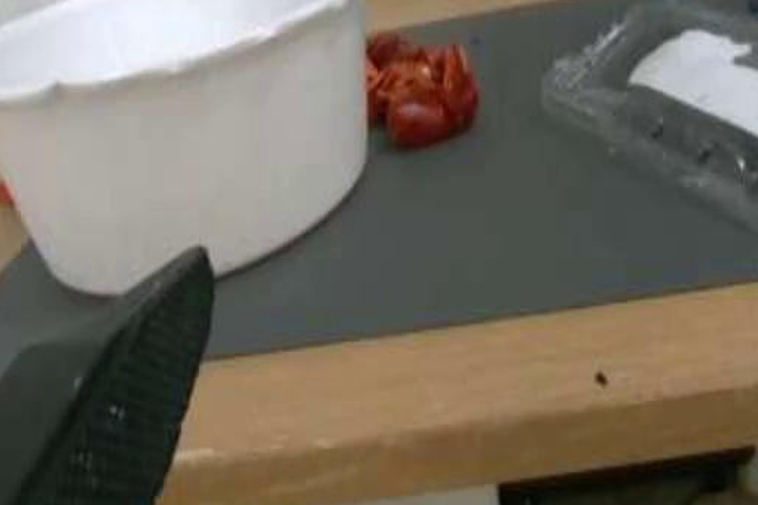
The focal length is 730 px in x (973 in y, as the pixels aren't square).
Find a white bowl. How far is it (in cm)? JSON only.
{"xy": [174, 110], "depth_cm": 31.3}
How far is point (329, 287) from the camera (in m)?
0.339
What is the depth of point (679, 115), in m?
0.371
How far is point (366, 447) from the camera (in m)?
0.257
